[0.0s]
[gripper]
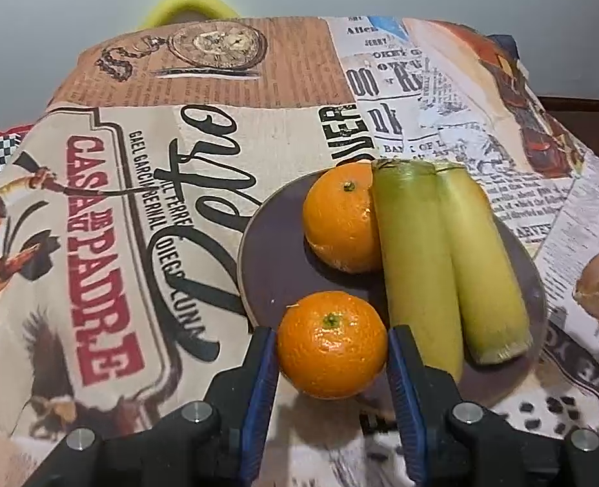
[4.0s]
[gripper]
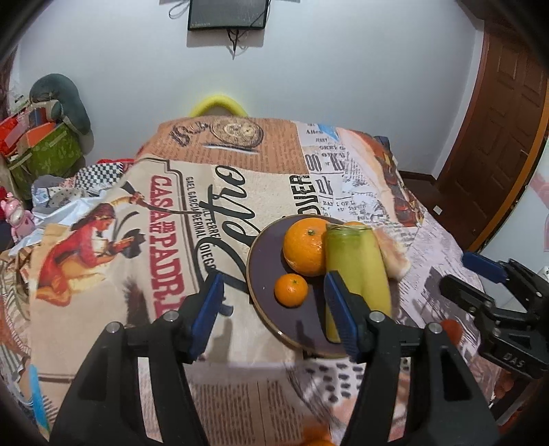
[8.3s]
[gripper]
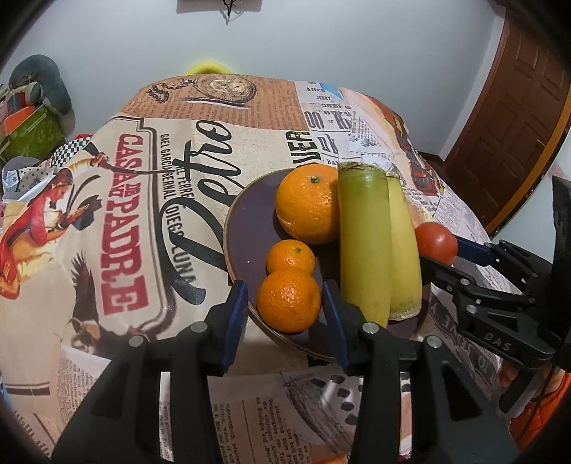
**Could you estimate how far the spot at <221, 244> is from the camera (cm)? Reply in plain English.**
It's about 16.7 cm away.

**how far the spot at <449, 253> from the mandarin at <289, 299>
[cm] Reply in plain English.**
My estimate is 13.9 cm.

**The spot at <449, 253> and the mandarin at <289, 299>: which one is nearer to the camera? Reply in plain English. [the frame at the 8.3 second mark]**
That's the mandarin at <289, 299>.

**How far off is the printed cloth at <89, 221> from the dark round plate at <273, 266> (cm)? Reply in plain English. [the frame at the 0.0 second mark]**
15.6 cm

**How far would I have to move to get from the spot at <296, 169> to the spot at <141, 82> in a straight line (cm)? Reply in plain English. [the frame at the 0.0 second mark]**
21.6 cm or so.

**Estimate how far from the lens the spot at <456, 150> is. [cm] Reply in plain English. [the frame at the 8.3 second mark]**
Estimated at 149.6 cm.

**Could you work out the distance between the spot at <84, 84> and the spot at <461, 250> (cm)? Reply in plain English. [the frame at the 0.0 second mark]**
Approximately 42.0 cm.

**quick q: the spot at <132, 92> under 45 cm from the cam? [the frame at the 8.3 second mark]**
No.

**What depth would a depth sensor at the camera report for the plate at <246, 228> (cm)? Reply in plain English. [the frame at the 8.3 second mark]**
Looks like 16.7 cm.

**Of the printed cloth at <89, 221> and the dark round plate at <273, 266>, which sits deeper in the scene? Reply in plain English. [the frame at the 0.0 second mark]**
The printed cloth sits farther back.

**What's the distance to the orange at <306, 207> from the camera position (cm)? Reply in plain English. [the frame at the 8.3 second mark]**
The camera is 15.1 cm from the orange at <306, 207>.

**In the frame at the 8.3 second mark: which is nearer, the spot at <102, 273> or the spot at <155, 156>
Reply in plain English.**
The nearer one is the spot at <102, 273>.

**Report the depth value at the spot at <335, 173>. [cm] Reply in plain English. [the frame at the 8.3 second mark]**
Roughly 16.2 cm.

